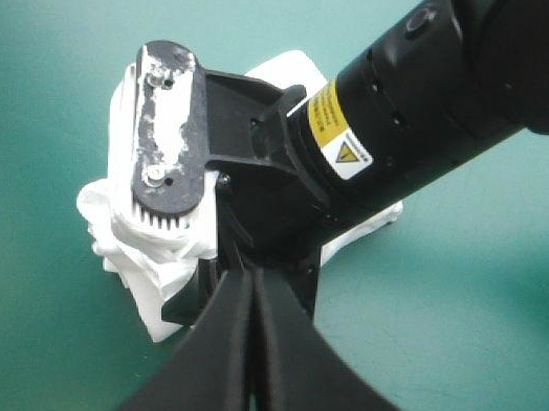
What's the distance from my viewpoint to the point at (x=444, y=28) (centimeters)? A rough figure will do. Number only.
17
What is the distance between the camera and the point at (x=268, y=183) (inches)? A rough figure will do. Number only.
9
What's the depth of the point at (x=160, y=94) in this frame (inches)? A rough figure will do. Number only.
8
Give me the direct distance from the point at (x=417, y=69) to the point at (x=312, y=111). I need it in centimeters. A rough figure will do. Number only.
5
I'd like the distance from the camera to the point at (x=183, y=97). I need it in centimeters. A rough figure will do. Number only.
20
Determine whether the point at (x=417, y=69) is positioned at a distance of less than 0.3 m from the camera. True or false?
true
